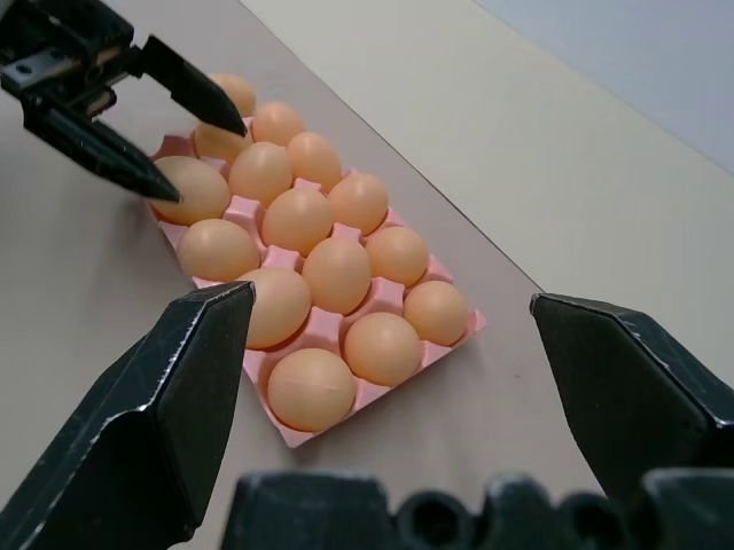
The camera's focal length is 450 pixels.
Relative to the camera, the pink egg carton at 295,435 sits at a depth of 0.205 metres.
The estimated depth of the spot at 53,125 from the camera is 0.207 metres.
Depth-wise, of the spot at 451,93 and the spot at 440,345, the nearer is the spot at 440,345.
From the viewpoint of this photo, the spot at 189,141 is 0.307 metres away.
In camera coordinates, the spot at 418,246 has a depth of 0.274 metres.
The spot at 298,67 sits 0.478 metres from the camera.
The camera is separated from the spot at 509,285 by 0.328 metres.
